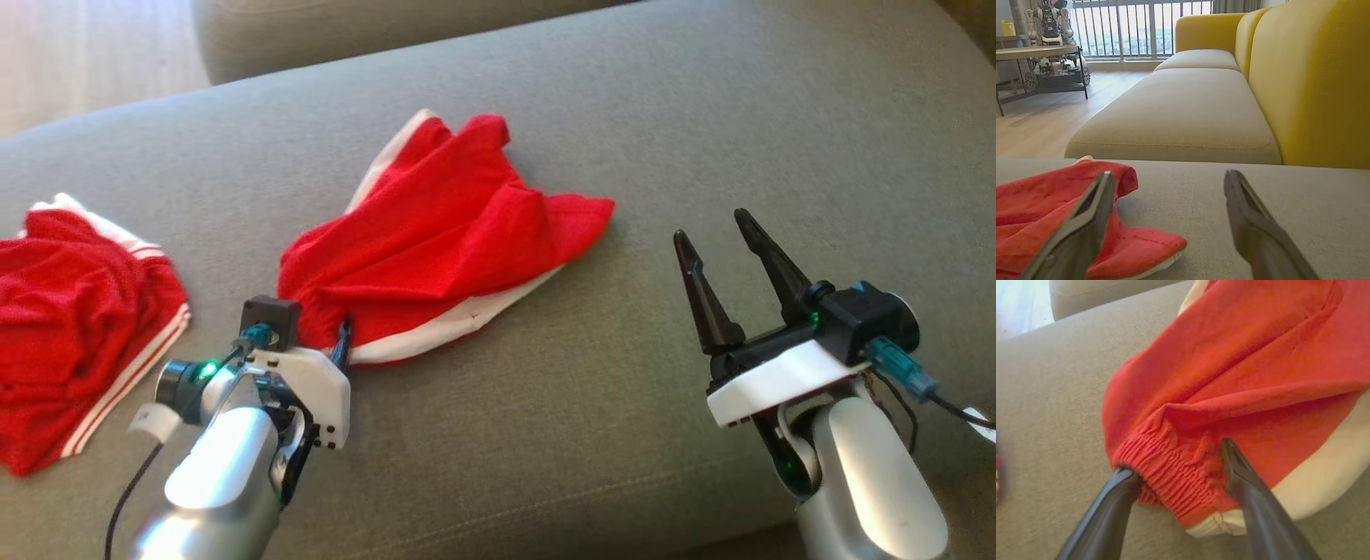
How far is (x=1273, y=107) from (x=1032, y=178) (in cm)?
66.8

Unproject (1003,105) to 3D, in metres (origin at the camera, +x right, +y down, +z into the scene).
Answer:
(-1.413, -0.273, 2.079)

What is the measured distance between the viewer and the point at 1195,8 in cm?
318.2

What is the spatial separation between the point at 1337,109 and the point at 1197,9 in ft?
9.957

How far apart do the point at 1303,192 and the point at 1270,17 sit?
0.901 m

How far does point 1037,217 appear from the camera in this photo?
26.2cm

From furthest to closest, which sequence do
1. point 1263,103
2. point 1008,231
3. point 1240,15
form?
point 1240,15, point 1263,103, point 1008,231

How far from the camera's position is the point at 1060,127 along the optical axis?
166.6 cm

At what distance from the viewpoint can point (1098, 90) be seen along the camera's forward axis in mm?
2496

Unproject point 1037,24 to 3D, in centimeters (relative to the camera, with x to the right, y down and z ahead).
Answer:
(-133.8, -106.1, 240.8)

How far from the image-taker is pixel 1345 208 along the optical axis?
1.169 ft

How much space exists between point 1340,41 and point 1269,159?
0.273 meters

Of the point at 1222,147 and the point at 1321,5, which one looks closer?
the point at 1321,5

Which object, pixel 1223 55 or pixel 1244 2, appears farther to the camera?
pixel 1244 2

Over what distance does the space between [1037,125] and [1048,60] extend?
117.6 centimetres

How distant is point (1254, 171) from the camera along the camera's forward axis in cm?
44.8

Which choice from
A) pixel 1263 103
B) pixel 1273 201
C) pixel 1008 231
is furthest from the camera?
pixel 1263 103

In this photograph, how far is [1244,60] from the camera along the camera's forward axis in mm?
1577

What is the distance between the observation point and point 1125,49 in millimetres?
3436

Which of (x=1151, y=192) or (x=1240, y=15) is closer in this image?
(x=1151, y=192)

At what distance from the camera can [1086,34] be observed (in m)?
3.412

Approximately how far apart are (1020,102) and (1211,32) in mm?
1715

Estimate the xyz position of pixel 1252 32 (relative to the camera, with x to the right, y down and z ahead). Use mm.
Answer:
(367, -569, 1477)
